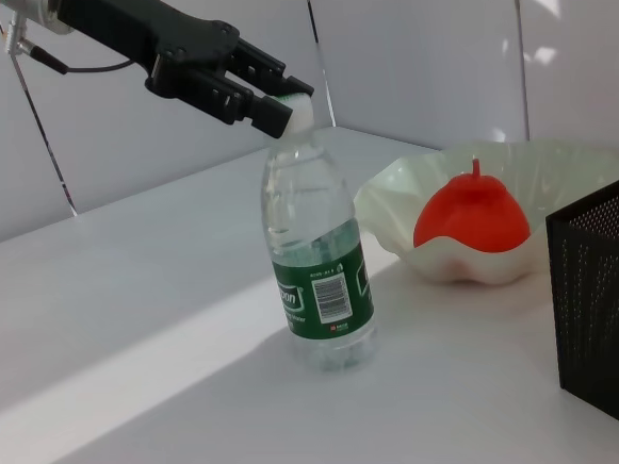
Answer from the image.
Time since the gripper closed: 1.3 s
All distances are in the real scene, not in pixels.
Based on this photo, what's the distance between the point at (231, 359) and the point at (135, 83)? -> 51.1 centimetres
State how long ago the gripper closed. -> The gripper closed 1.3 s ago.
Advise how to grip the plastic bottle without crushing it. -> Hold it gently by the cap or neck.
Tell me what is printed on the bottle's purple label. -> The bottle's label is green, not purple, and it carries a barcode and white lettering.
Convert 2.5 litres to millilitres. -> 2500 millilitres
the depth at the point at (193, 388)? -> 45.0 centimetres
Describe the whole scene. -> A black gripper holds a clear plastic bottle with a green label by its top over a white surface. To the right, a red pear-shaped object sits in a pale, wavy-edged bowl, next to a black mesh container. Pale panels stand behind, and sunlight falls across part of the surface.
